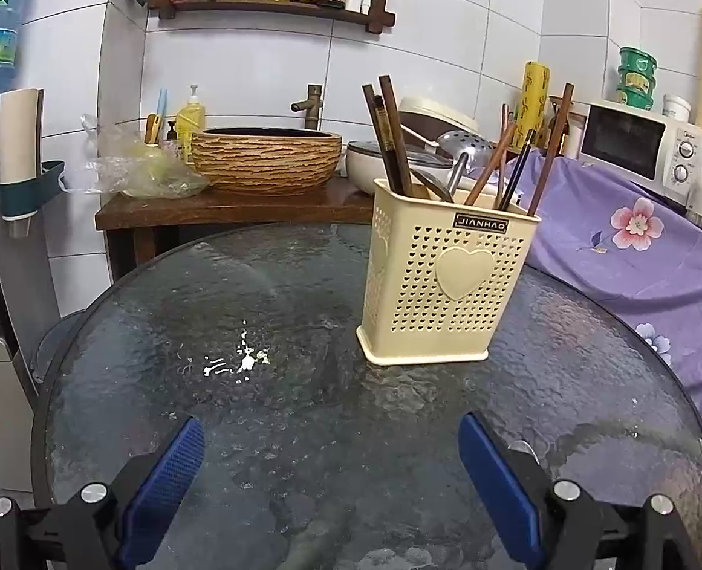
Query: Say the depth of the cream perforated utensil holder near 446,283.
(A) 20.3 inches (B) 7.3 inches (C) 12.2 inches (D) 4.4 inches
Result: (C) 12.2 inches
Query: Distance of the spot at 88,207 from the lens?
(A) 26.9 inches (B) 13.8 inches
Result: (A) 26.9 inches
Query: For this image, is the ladle near 458,150 less than 8.1 inches away from the camera?
(A) Yes (B) No
Result: (B) No
Query: need distance the spot at 214,241 to the spot at 415,185
(A) 3.4 inches (B) 14.6 inches (C) 7.1 inches
Result: (B) 14.6 inches
Query: Need depth of the spot at 497,84 from the camera.
(A) 50.1 inches (B) 25.6 inches (C) 192.2 inches (D) 98.1 inches
Result: (A) 50.1 inches
Query: Need to know how much deeper the spot at 331,253 is than the spot at 136,482.
(A) 19.7 inches (B) 8.1 inches (C) 30.6 inches (D) 12.6 inches
Result: (A) 19.7 inches
Query: Camera distance of the spot at 214,241?
(A) 8.3 inches (B) 13.5 inches (C) 22.1 inches
Result: (C) 22.1 inches
